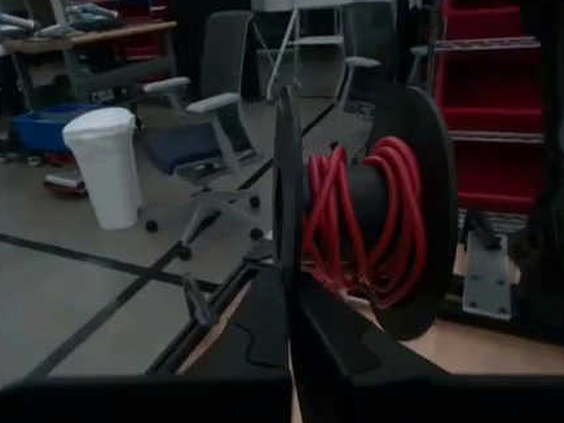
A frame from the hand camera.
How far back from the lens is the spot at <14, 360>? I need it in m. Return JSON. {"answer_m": 1.52}
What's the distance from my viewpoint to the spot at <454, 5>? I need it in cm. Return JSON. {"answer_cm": 149}
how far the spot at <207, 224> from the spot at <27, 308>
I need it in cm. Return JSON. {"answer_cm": 98}
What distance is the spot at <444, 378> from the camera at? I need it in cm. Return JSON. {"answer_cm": 4}
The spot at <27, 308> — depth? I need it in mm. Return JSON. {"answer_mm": 1786}
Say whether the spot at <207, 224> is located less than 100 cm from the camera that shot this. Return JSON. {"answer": false}
